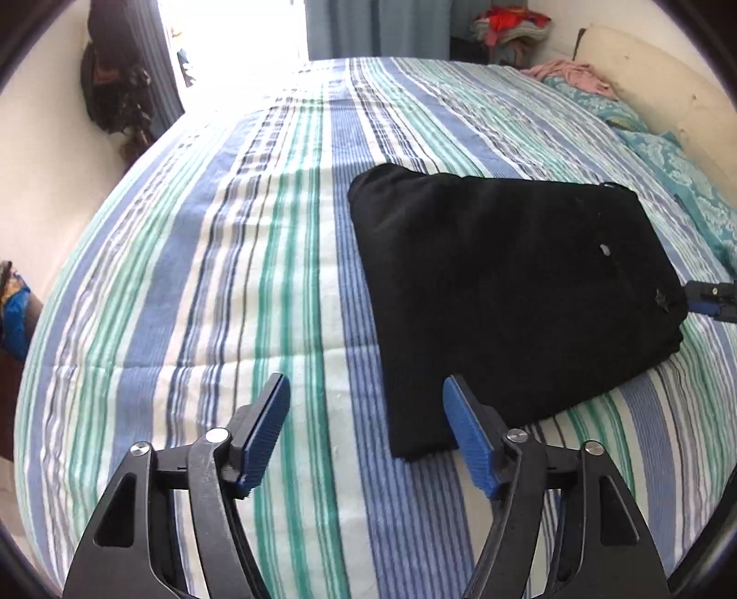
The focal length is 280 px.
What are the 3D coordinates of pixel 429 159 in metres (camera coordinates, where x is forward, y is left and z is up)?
(0.342, -0.087, 0.198)

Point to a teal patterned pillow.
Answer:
[682,175]

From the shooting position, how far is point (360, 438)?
0.152 meters

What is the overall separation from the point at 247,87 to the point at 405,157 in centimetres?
86.5

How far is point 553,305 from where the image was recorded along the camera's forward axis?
0.176 m

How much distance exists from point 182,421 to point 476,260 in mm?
243

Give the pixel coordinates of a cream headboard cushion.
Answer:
(645, 69)

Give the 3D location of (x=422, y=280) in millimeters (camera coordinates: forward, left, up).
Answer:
(190, -39, 17)

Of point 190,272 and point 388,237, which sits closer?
point 388,237

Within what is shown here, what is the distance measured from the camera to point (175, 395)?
17.1 centimetres

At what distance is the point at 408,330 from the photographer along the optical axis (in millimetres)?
176

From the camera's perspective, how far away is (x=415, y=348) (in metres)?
0.170

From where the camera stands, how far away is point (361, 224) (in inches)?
9.49

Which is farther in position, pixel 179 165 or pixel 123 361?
pixel 179 165

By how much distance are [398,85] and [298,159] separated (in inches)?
21.34

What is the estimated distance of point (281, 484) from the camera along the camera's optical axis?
0.448ft

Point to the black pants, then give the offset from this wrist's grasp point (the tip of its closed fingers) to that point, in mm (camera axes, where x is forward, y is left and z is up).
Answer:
(507, 286), offset (56, -102, 49)

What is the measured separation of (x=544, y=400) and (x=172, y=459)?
0.646ft

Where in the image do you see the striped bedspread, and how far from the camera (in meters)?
(231, 277), 0.237 meters

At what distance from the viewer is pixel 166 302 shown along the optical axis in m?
0.226
